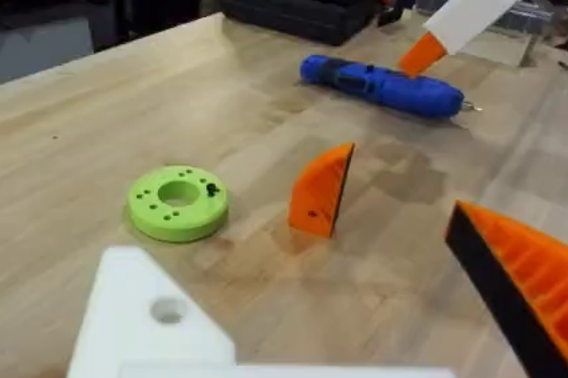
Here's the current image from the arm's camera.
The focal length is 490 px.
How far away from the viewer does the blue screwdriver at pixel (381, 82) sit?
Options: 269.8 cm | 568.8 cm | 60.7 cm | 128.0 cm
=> 60.7 cm
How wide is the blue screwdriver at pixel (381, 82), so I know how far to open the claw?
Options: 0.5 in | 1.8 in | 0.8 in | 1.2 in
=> 1.8 in
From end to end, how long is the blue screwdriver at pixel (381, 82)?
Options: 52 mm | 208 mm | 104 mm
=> 208 mm
